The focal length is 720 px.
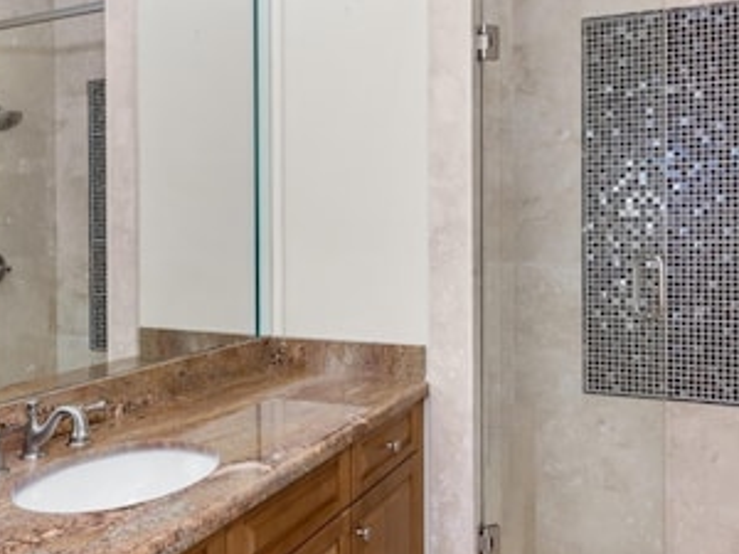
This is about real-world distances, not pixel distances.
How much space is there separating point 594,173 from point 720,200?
1.31 feet

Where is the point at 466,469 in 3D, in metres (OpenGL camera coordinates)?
(0.27, -0.53, -2.06)

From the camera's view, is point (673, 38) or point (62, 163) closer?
point (62, 163)

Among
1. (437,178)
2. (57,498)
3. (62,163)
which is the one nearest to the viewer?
(57,498)

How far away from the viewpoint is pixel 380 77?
2.07m

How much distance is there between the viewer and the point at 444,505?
2081 millimetres

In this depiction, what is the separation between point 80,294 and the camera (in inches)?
68.0

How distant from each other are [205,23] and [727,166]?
5.44 feet

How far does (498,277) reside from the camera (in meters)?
2.15

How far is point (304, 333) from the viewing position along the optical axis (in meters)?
2.23

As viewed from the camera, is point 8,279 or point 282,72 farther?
point 282,72

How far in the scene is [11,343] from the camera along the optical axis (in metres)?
1.57

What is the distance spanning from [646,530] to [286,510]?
1.58 metres

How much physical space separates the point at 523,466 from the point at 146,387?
1.17 metres

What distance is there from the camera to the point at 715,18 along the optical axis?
233 centimetres

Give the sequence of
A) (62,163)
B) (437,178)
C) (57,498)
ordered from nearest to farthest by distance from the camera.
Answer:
(57,498)
(62,163)
(437,178)

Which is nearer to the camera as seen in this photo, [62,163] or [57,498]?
[57,498]

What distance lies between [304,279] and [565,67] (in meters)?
1.06

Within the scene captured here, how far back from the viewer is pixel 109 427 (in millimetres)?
1671

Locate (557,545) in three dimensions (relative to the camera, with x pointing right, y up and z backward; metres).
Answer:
(0.60, -0.85, -2.36)

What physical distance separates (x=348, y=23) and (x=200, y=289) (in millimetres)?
892

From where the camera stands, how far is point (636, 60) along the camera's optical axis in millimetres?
2314

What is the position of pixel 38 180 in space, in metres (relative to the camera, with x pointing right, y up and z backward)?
(-0.75, 0.22, -1.62)
